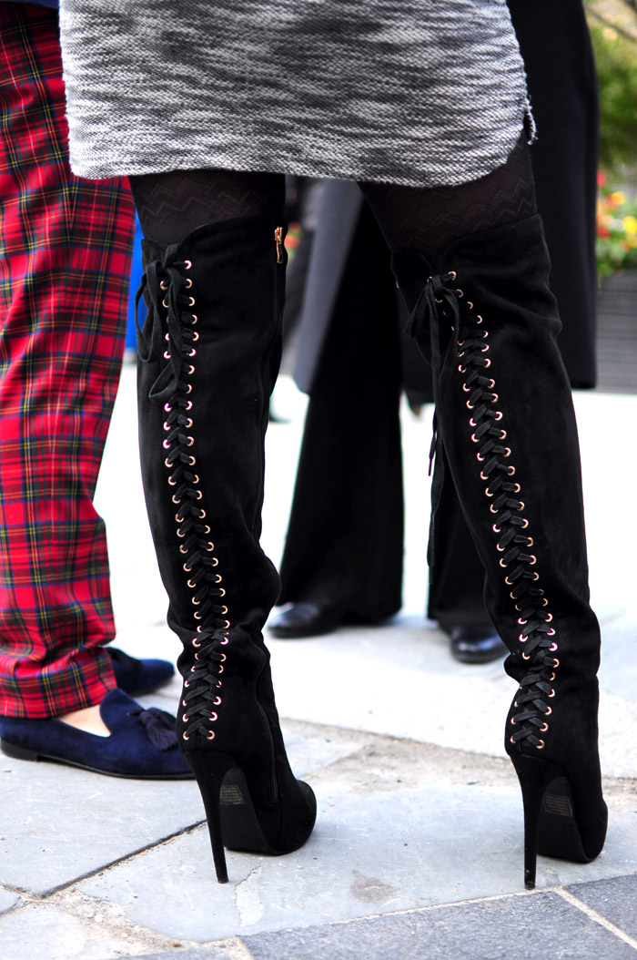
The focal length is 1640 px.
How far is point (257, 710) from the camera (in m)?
1.564
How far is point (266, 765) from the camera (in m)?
1.580
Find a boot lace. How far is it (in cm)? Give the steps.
Pixel: (185, 480)
Edges: (166, 253), (212, 737)
Span in pixels = √((212 − 166)² + (737 − 253)²) = 486 px
True span ≈ 44.9 cm
Depth = focal length × true span / span in pixels = 1640 × 44.9 / 486 = 151.5 cm
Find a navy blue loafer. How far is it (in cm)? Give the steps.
Pixel: (139, 673)
Edges: (112, 665), (169, 680)
Span in pixels = √((169 − 112)² + (680 − 665)²) = 59 px
True span ≈ 7.7 cm
Depth = focal length × true span / span in pixels = 1640 × 7.7 / 59 = 214.0 cm
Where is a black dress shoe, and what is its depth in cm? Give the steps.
Pixel: (305, 621)
Edges: (267, 627), (342, 615)
Span in pixels = √((342 − 267)² + (627 − 615)²) = 76 px
True span ≈ 11.4 cm
Depth = focal length × true span / span in pixels = 1640 × 11.4 / 76 = 246.0 cm
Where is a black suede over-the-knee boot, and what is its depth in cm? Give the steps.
Pixel: (518, 509)
Edges: (475, 235), (581, 859)
Span in pixels = √((581 − 475)² + (859 − 235)²) = 633 px
True span ≈ 58.8 cm
Depth = focal length × true span / span in pixels = 1640 × 58.8 / 633 = 152.3 cm
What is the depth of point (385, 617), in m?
2.516
